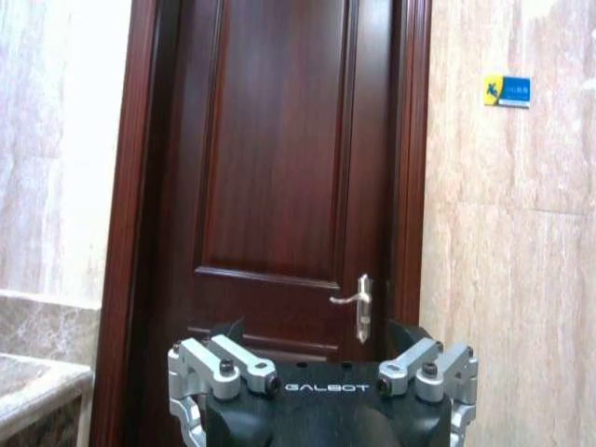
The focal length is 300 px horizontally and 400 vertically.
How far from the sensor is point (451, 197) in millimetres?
789

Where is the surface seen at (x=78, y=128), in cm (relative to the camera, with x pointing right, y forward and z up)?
(-60.8, 82.6, 19.8)

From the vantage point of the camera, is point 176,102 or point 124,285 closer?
point 124,285

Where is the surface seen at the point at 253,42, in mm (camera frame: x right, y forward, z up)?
(-145, 928, 421)

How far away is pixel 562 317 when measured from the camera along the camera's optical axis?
762mm

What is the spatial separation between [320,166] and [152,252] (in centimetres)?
52.0

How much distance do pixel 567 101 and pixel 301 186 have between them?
2.399ft

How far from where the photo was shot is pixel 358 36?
36.12 inches

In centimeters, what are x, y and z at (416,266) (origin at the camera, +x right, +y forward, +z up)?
(29.2, 76.3, -7.8)

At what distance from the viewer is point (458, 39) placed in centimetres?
81.5

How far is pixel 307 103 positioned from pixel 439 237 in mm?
468

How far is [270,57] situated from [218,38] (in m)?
0.167

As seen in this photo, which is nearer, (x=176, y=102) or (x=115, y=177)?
(x=115, y=177)

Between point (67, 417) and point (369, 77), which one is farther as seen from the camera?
point (369, 77)

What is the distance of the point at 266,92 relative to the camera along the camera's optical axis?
91.8 cm

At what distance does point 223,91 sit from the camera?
3.018ft

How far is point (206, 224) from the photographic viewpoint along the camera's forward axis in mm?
896

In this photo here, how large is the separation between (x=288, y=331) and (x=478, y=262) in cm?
52.7

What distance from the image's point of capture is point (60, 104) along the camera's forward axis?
32.67 inches

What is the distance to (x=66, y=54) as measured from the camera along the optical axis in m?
0.838

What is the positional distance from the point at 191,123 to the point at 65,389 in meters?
0.597
